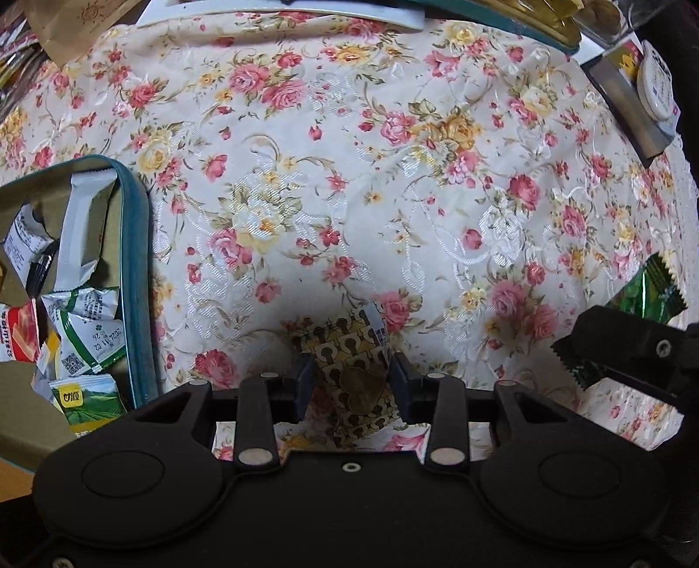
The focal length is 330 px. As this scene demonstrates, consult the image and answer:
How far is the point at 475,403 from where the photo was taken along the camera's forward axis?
0.09 meters

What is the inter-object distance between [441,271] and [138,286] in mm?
174

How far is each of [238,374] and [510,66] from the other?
0.28 m

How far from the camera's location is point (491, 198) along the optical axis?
189 mm

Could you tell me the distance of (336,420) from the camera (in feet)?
0.58

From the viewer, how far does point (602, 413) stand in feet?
0.66

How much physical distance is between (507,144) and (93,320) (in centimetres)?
28.0

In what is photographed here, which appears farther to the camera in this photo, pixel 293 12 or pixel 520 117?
pixel 520 117

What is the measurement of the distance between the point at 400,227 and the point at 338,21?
6.06 inches

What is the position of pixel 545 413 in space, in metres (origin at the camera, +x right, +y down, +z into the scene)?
(0.053, 0.036, 0.074)

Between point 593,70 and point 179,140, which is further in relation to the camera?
point 593,70

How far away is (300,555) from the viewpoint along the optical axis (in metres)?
0.04

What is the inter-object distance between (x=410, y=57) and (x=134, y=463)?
25.5cm

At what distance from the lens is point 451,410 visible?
0.261 feet

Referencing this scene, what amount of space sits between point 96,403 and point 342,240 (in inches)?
7.07

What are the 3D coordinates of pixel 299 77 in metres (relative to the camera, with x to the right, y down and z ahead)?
(-0.035, -0.136, 0.181)

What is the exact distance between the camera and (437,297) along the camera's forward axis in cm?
18.7

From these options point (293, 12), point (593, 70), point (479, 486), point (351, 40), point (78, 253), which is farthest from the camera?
point (593, 70)

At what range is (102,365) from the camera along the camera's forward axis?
14.6cm

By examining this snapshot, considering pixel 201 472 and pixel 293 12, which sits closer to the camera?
pixel 201 472

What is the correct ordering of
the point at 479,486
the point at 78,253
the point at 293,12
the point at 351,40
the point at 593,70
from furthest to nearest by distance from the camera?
1. the point at 593,70
2. the point at 351,40
3. the point at 293,12
4. the point at 78,253
5. the point at 479,486

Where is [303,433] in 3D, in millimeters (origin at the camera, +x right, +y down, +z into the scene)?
(-29, 87, 175)

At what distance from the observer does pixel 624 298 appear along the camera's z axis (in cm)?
8.9
